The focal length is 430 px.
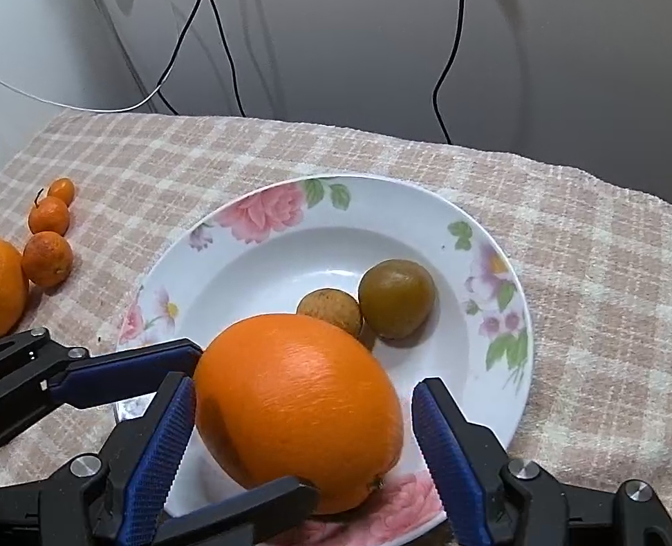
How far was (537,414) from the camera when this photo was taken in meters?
0.160

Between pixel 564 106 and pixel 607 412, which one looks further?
pixel 564 106

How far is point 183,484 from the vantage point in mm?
142

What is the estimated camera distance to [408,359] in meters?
0.180

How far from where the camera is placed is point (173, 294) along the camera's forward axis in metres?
0.199

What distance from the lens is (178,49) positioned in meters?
0.482

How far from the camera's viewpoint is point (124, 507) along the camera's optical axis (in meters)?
0.064

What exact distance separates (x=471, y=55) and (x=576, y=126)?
0.121m

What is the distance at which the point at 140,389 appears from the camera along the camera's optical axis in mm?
142

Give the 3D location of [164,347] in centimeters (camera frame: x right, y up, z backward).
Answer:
(-6.3, -2.8, -14.6)

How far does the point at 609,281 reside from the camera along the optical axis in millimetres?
189

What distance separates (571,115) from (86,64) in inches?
23.82

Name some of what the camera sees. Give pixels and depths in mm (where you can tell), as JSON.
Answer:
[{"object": "small tan fruit", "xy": [330, 310]}, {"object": "beige checked cloth", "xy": [642, 322], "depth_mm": 172}, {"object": "green-brown round fruit", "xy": [397, 297], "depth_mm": 172}, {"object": "big round orange", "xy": [296, 399], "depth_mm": 111}]

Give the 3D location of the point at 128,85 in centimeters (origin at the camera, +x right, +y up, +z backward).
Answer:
(-31.2, 29.0, -55.2)

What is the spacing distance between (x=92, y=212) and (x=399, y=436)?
0.960 feet

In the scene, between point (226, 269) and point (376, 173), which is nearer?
point (226, 269)

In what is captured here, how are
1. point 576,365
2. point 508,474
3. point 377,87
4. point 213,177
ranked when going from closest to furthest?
point 508,474, point 576,365, point 213,177, point 377,87

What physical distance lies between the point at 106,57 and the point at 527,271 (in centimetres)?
60.8
